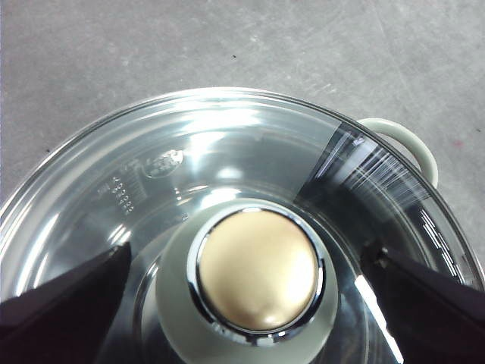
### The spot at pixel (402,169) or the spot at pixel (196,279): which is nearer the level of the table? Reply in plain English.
Of the spot at pixel (402,169) and the spot at pixel (196,279), the spot at pixel (402,169) is lower.

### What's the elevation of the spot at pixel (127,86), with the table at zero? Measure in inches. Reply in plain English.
Relative to the table, the height of the spot at pixel (127,86) is 0.0 in.

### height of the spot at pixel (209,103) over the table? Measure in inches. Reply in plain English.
The spot at pixel (209,103) is 5.6 in above the table.

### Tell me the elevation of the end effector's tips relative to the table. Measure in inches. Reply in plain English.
To bring its tips level with the table, the hand must descend 7.0 in.

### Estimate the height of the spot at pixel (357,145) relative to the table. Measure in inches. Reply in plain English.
The spot at pixel (357,145) is 5.3 in above the table.

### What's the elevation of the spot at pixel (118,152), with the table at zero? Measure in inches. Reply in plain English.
Relative to the table, the height of the spot at pixel (118,152) is 5.2 in.

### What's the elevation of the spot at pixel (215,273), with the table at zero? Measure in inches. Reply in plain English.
Relative to the table, the height of the spot at pixel (215,273) is 7.6 in.

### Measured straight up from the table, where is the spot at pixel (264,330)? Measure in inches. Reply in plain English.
The spot at pixel (264,330) is 7.6 in above the table.

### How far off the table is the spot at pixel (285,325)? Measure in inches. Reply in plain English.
Relative to the table, the height of the spot at pixel (285,325) is 7.7 in.

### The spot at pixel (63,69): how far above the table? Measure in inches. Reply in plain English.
Measured up from the table, the spot at pixel (63,69) is at 0.0 in.

